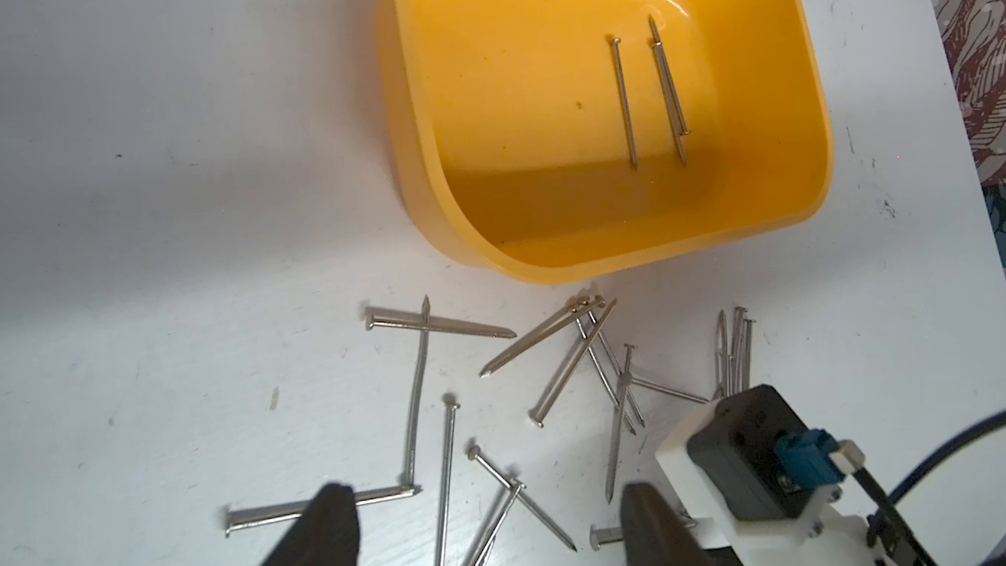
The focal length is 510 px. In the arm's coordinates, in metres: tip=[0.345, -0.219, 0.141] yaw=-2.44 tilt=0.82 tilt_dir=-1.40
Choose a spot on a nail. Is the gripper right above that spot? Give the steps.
Nail: pixel (475, 451)
Spot straight below the gripper: (345, 414)
Error right in the image ≈ 0.058 m
Error up in the image ≈ -0.019 m
Image right, in the arm's axes = (cos(yaw), sin(yaw)) = (cos(-2.44), sin(-2.44)) = (-0.764, -0.645)
Image up, in the arm's axes = (-sin(yaw), cos(yaw)) = (0.645, -0.764)
Move = error right * image right + error up * image up = 0.058 * (-0.764, -0.645) + (-0.019) * (0.645, -0.764) = (-0.057, -0.023) m
New position = tip + move = (0.345, -0.219) + (-0.057, -0.023) = (0.288, -0.242) m
Length of the move = sqrt((-0.057)^2 + (-0.023)^2) = 0.061 m
Lined up (within 0.02 m)? 0.061 >= 0.02, so no
